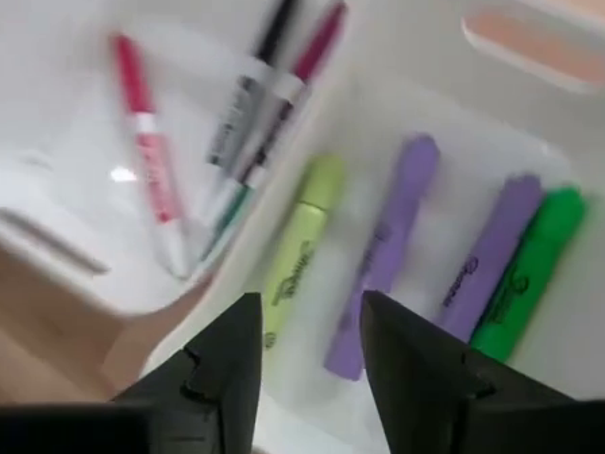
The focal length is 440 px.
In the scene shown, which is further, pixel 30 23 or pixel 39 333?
pixel 39 333

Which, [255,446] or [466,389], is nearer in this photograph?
[466,389]

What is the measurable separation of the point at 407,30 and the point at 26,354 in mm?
255

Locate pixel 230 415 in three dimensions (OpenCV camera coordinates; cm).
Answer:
(-1.1, 2.9, 6.6)

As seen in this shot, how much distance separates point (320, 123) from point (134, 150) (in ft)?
0.35

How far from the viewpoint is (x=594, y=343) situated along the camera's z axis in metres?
0.16

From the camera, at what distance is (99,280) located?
0.17 meters

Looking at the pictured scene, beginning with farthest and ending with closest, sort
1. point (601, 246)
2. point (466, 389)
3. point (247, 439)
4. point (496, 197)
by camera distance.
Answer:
1. point (496, 197)
2. point (601, 246)
3. point (247, 439)
4. point (466, 389)

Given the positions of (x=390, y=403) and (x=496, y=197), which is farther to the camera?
(x=496, y=197)

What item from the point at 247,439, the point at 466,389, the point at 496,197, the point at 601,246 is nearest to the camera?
the point at 466,389

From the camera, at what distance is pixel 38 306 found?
23.6 cm

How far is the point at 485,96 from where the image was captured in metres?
0.21

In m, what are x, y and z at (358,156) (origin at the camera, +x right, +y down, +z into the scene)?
(0.028, -0.036, 0.225)

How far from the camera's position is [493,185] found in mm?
219

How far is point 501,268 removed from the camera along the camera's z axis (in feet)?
0.66

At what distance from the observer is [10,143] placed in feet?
0.69

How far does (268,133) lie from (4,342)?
189 millimetres

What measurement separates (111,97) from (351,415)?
21.3 cm

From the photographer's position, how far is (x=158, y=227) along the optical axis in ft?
0.75

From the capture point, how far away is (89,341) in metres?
0.23

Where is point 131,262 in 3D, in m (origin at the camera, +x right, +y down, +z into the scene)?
(-0.092, 0.019, 0.230)

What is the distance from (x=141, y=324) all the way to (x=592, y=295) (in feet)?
0.69

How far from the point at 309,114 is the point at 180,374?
0.441 feet
